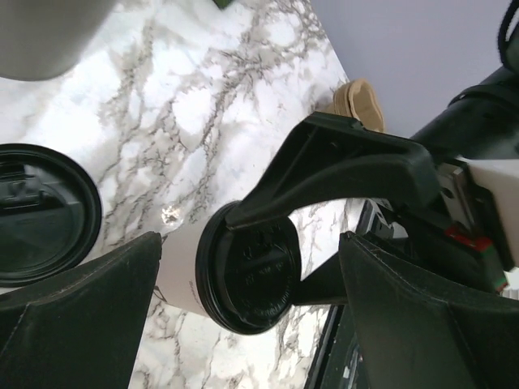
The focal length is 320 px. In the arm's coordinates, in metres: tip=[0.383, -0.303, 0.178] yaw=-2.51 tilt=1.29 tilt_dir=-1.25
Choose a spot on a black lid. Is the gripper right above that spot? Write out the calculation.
Black lid: pixel (51, 214)
Spot straight below the gripper: (112, 259)
Offset right in the picture ~ -0.050 m
Offset up in the picture ~ 0.028 m
Picture right, in the arm's axes = (cos(yaw), sin(yaw)) = (cos(-2.51), sin(-2.51)) = (-0.807, -0.590)
Picture up, in the arm's axes = (-sin(yaw), cos(yaw)) = (0.590, -0.807)
Move = offset right * picture right + offset up * picture up = -0.050 * (-0.807, -0.590) + 0.028 * (0.590, -0.807) = (0.057, 0.007) m
Goal = tip + move = (0.383, -0.303) + (0.057, 0.007) = (0.440, -0.296) m
Distance to move = sqrt(0.057**2 + 0.007**2) = 0.057 m
Lined up (within 0.02 m)? 0.057 >= 0.02, so no
